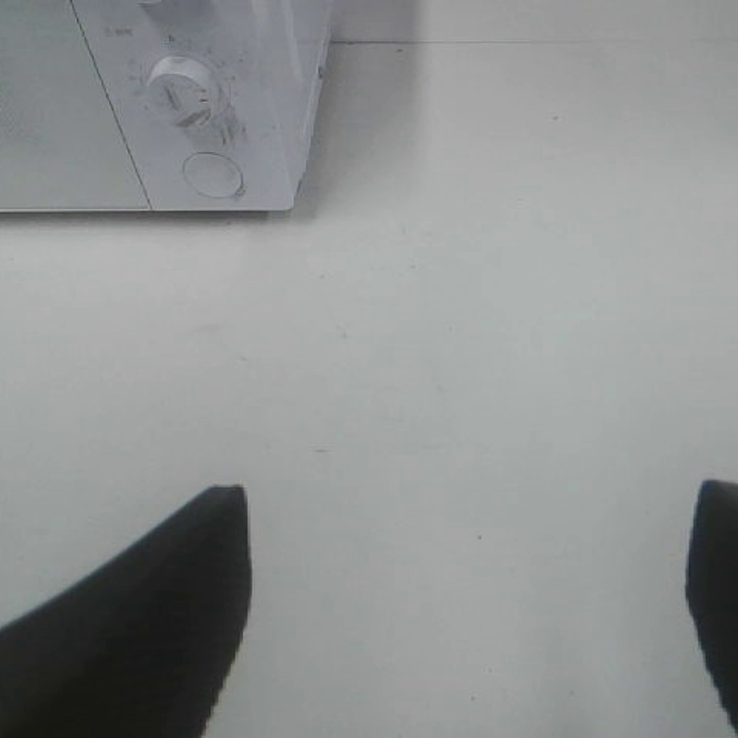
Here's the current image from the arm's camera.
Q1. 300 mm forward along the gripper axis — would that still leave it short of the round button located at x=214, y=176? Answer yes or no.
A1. Yes.

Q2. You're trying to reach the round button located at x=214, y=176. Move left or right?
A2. Left.

